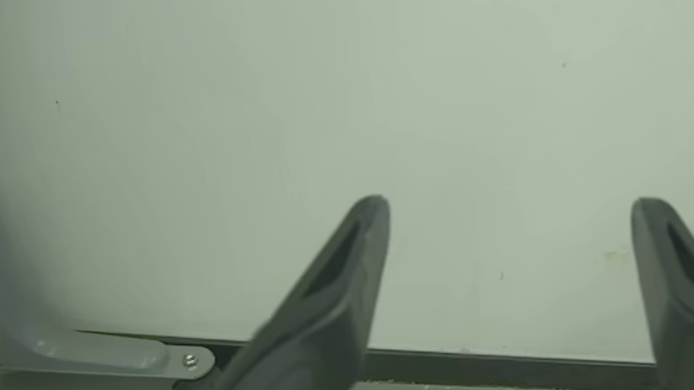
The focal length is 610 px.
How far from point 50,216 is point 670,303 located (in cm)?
65.2

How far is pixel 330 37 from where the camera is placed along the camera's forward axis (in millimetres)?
526

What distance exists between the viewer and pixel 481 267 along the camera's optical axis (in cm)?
63.6

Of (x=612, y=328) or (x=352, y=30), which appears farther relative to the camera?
(x=612, y=328)

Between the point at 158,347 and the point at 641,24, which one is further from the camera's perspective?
the point at 158,347

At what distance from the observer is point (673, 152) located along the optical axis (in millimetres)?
535

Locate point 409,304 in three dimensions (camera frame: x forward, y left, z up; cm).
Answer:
(67.3, -6.9, -12.0)

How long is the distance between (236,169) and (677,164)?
0.421 metres

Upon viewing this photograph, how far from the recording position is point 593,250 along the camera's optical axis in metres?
0.608

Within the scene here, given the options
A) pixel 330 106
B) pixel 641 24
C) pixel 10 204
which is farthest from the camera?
pixel 10 204

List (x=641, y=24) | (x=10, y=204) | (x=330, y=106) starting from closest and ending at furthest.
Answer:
(x=641, y=24)
(x=330, y=106)
(x=10, y=204)

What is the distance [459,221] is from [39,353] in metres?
0.414

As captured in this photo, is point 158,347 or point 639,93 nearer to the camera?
point 639,93

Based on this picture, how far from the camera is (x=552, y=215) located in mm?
592

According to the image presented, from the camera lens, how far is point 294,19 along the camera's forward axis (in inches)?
20.55

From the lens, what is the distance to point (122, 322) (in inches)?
28.43

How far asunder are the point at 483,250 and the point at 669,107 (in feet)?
0.778

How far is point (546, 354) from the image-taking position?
69.4 centimetres

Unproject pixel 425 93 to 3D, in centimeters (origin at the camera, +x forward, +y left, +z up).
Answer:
(54.1, -7.0, 9.0)

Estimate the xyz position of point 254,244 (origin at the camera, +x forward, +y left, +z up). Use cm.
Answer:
(64.9, 8.6, -4.8)

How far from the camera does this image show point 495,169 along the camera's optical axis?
1.878 ft

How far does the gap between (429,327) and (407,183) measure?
18.9cm

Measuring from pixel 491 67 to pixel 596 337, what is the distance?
35.7 centimetres
